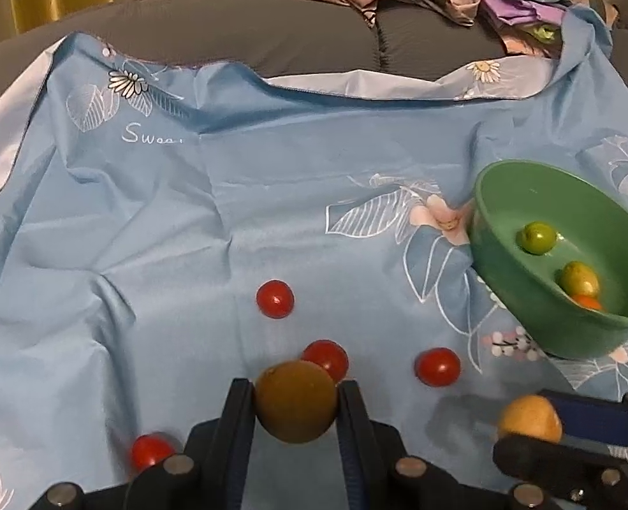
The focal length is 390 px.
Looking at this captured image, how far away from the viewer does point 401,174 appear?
442 mm

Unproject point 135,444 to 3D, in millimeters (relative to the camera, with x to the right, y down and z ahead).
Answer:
(-103, 108, 190)

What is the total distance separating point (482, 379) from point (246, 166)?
0.341 m

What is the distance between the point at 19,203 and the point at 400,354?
0.439 m

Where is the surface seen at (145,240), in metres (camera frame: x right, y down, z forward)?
(-0.142, -0.014, 0.309)

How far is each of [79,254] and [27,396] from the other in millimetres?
149

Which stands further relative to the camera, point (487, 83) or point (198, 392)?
point (487, 83)

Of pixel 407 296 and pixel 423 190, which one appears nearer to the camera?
pixel 407 296

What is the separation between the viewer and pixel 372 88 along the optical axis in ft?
1.885

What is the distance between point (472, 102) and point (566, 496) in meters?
0.652

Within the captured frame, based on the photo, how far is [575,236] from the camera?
35.9cm

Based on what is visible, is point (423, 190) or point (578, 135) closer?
point (423, 190)

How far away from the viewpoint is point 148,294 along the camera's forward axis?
286 millimetres

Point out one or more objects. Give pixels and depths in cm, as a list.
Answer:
- grey sofa [298,30]: 53.3 cm
- brown fruit [296,401]: 10.3 cm

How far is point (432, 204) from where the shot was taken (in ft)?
1.281

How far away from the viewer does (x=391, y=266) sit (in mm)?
327

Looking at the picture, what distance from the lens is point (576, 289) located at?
30.0 cm

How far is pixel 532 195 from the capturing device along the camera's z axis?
361 mm
